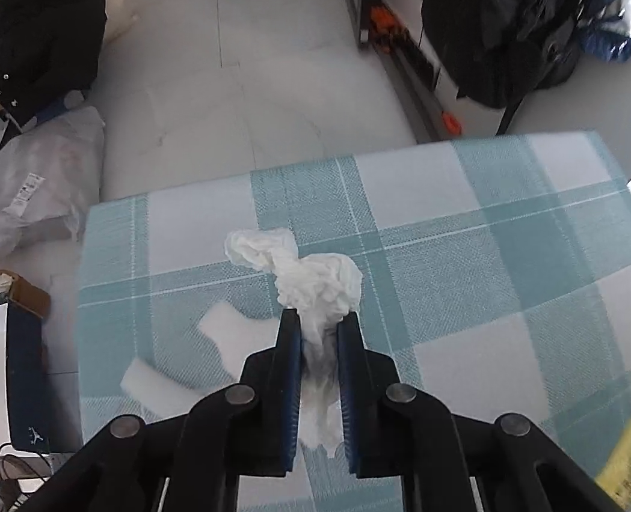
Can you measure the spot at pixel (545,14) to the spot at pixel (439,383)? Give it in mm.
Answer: 409mm.
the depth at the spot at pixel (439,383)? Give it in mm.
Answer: 190mm.
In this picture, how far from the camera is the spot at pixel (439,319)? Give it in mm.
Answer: 204mm.
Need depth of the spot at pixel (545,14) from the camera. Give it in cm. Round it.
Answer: 30cm.
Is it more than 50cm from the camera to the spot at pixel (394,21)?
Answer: Yep.
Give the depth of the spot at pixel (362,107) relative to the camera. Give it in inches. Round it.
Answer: 33in.
